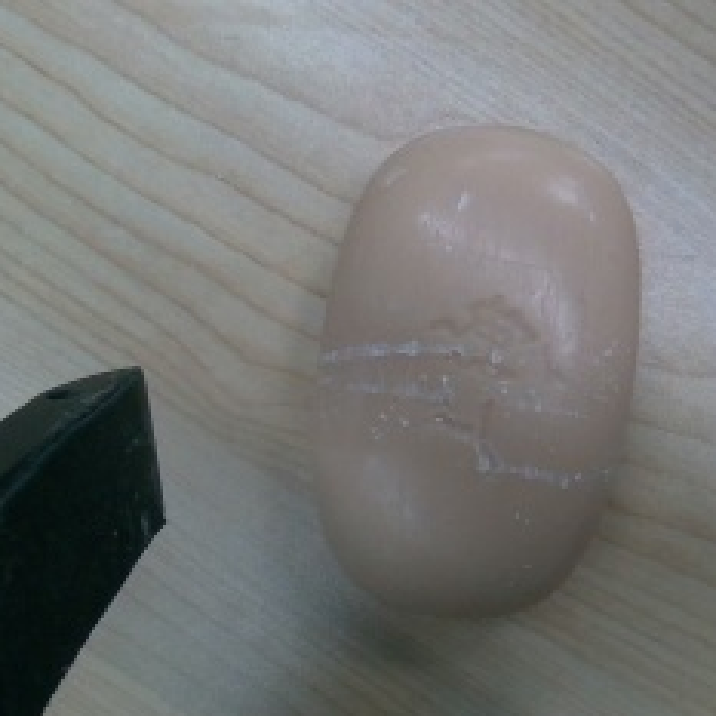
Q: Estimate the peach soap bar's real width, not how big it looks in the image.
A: 56 mm
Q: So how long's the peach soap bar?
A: 91 mm
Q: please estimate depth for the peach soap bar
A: 115 mm
